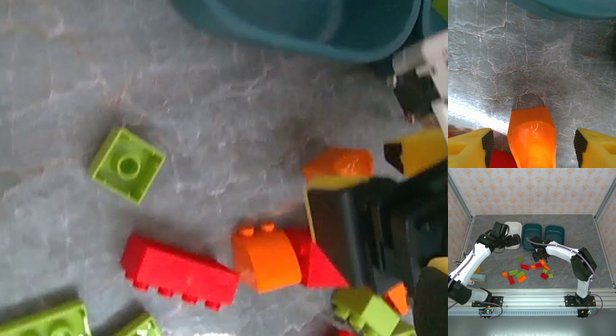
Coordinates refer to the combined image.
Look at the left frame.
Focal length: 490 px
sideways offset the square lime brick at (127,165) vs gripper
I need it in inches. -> Left 1.5 in
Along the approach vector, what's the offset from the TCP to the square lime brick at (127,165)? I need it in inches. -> 6.4 in
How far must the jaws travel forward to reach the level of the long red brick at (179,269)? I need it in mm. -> 133 mm
